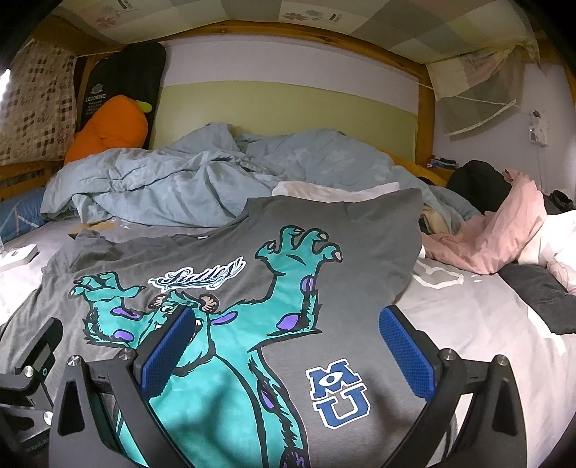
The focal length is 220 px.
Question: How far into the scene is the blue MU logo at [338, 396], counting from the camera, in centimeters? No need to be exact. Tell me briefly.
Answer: Measured from the camera, the blue MU logo at [338, 396] is 14 cm away.

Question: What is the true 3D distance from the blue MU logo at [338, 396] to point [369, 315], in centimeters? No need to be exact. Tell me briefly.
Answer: The distance separating the blue MU logo at [338, 396] and point [369, 315] is roughly 10 cm.

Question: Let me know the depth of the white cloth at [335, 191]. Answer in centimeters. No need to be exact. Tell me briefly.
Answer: The white cloth at [335, 191] lies at roughly 47 cm from the camera.

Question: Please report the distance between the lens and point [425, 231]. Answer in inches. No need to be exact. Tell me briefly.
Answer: Measured from the camera, point [425, 231] is 19 in away.

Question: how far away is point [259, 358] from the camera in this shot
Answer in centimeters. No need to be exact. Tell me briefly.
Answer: Measured from the camera, point [259, 358] is 17 cm away.

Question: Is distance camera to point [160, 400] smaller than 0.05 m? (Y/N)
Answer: N

